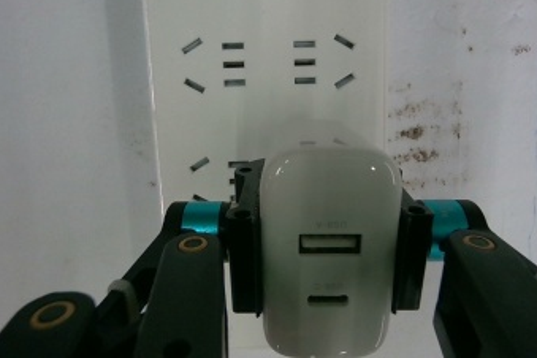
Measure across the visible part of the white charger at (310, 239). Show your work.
Physical size ≈ 3.0 cm
Edges: (262, 239), (396, 239)
Size in the image = 396 − 262 = 134 px
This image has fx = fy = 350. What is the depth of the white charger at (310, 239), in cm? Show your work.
Distance = focal length × physical size / size in the image = 350 × 3.0 / 134 = 7.8 cm
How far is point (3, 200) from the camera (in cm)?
15.4
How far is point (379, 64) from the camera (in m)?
0.12
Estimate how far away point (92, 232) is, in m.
0.16
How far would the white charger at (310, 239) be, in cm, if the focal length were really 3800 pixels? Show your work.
Distance = focal length × physical size / size in the image = 3800 × 3.0 / 134 = 85.1 cm
